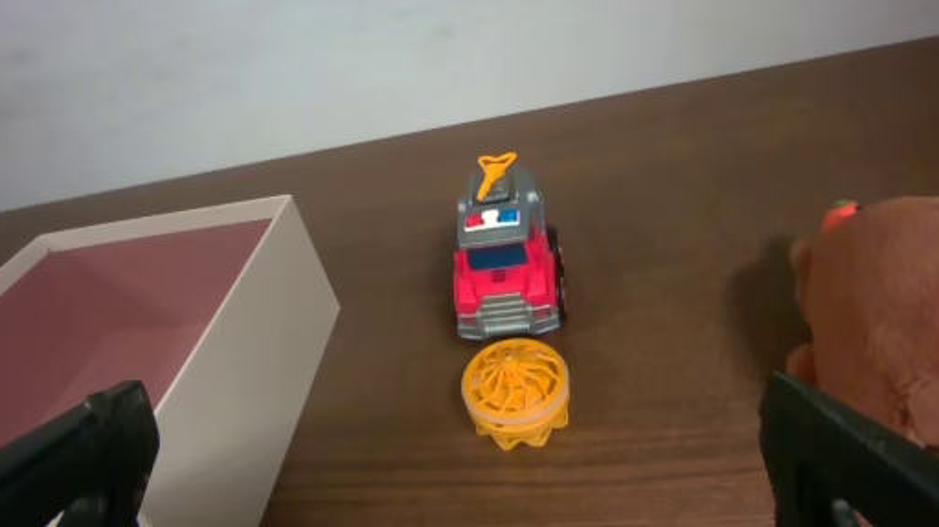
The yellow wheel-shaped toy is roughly 49 millimetres across.
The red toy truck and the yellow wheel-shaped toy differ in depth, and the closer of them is the yellow wheel-shaped toy.
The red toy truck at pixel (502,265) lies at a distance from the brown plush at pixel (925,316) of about 180 millimetres.
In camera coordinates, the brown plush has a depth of 207 millimetres.
